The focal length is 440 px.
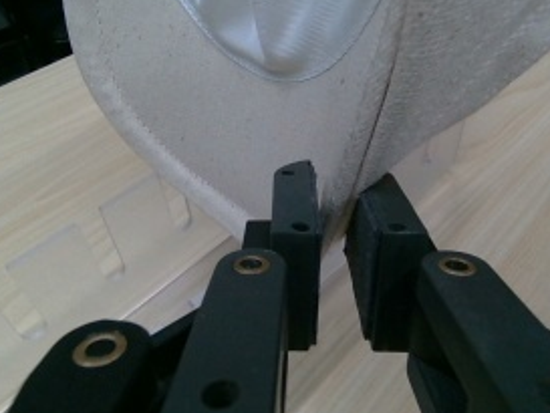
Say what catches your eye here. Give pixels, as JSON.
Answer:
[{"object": "cream cloth cap", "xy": [279, 111]}]

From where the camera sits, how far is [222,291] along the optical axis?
69 mm

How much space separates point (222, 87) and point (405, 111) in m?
0.097

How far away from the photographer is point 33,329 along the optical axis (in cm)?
19.2

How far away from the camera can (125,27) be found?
177 mm

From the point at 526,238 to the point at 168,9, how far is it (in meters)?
0.209

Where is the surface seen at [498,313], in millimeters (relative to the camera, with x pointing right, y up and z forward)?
(32, -15, 61)

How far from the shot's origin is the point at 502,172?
0.861ft

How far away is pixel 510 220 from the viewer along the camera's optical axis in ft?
0.778

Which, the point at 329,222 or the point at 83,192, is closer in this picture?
the point at 329,222

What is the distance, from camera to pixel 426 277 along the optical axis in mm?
73

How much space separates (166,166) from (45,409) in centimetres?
13.8

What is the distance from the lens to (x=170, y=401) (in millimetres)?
50

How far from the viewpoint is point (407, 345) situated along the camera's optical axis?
0.281 ft

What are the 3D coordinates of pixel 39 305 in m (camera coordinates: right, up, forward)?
(-0.097, -0.041, 0.187)

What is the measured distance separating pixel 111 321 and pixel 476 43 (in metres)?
0.088

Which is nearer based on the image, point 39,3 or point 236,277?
point 236,277
